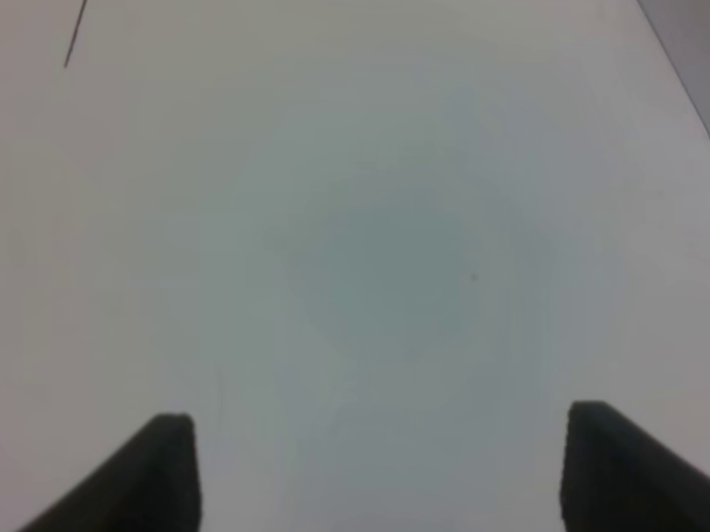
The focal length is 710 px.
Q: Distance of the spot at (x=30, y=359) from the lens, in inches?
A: around 15.6 inches
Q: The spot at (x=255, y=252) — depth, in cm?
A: around 45.2 centimetres
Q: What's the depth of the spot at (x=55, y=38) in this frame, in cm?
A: around 57.3 centimetres
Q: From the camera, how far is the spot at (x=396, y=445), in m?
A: around 0.375 metres
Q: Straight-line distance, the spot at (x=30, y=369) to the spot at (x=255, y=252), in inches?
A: around 5.7 inches
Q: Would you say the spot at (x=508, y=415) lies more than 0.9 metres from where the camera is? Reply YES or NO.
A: NO
